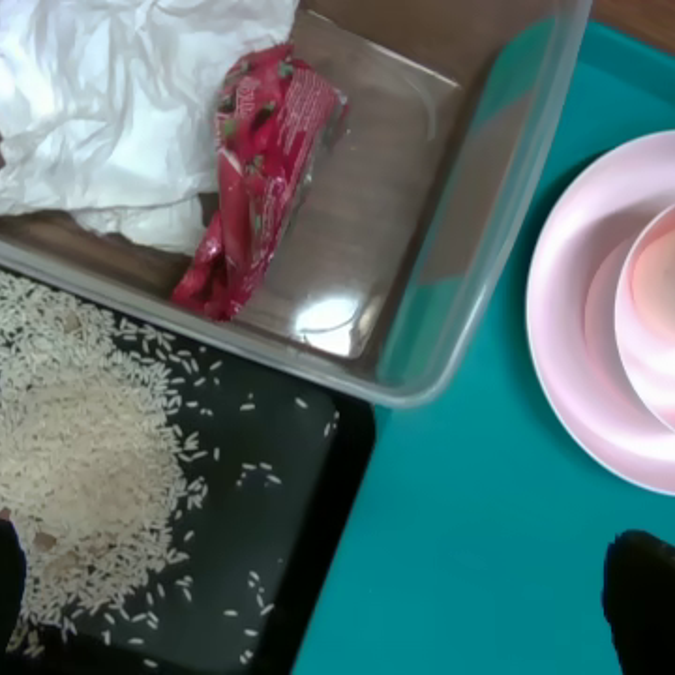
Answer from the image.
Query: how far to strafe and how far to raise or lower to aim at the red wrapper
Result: Left by 1.5 cm, up by 4.4 cm.
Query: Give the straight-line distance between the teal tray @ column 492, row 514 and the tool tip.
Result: 24.3 cm.
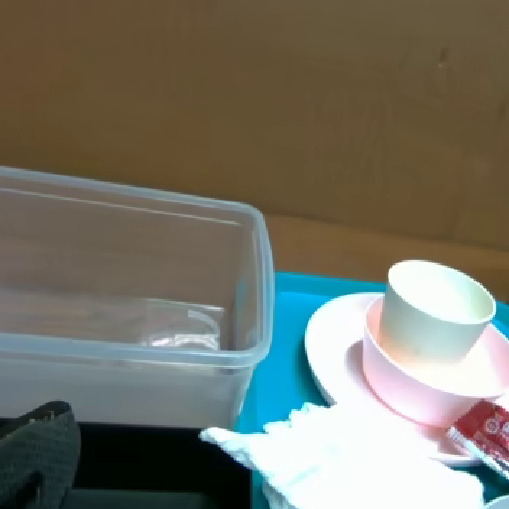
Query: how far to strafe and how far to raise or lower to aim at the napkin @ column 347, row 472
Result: Right by 2.3 cm, down by 13.3 cm.
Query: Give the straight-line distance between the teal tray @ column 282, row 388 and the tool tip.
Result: 25.6 cm.
